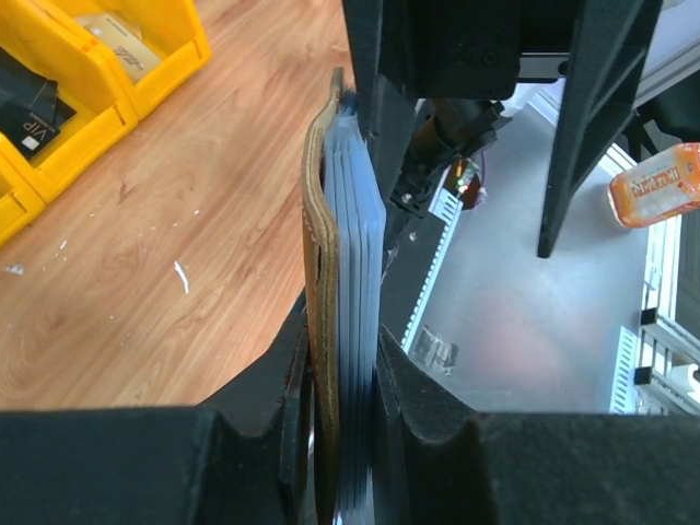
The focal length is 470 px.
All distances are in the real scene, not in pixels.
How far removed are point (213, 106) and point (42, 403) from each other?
34.4cm

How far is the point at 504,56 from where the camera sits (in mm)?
181

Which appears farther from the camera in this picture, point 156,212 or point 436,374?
point 436,374

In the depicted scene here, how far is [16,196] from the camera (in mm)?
374

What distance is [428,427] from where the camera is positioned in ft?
0.23

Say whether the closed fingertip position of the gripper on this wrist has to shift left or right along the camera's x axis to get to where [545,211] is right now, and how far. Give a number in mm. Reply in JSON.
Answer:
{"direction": "right", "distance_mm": 58}

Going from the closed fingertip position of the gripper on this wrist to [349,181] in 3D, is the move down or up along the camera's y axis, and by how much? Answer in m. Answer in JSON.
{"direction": "up", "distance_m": 0.036}

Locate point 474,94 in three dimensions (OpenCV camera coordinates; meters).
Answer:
(0.051, -0.070, 0.196)

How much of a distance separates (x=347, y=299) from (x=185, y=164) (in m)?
0.46

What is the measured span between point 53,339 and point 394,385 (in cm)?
40.1

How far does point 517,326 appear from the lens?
0.65 meters

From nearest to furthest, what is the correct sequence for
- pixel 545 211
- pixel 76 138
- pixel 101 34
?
pixel 545 211
pixel 76 138
pixel 101 34

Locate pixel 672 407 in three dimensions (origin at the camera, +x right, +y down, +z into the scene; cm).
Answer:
(50.0, 22.5, 72.7)

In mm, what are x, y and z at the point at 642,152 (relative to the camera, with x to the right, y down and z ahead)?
(1430, -537, 2303)

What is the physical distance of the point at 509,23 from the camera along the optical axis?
0.17m

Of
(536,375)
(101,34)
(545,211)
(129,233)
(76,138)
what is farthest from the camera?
(536,375)

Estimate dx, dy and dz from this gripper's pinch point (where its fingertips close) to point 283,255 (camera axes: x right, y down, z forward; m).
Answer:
(-0.071, -0.028, 0.368)

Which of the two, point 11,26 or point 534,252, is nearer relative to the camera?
point 11,26

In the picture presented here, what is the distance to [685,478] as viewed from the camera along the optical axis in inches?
1.26

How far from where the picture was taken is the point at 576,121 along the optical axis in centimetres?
12.9

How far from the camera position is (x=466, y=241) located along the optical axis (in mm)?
650

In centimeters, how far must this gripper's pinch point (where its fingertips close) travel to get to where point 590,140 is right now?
10.2

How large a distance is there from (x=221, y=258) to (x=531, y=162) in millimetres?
541

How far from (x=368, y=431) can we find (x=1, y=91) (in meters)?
0.50

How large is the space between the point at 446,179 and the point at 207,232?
349 millimetres

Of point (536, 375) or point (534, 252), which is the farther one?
point (534, 252)

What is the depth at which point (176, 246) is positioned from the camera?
0.47 meters
